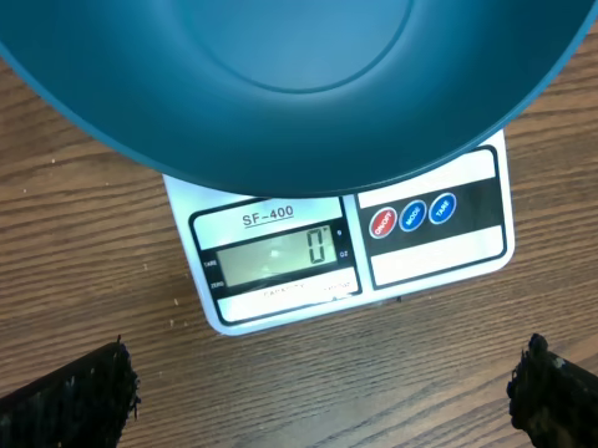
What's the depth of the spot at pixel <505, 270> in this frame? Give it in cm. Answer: Roughly 20.5 cm.
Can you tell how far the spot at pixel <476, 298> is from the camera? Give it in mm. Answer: Roughly 207 mm.
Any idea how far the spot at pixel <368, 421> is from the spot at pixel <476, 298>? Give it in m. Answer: Roughly 0.088 m.
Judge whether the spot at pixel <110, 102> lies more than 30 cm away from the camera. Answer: No.
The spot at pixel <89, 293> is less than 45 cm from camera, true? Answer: Yes.
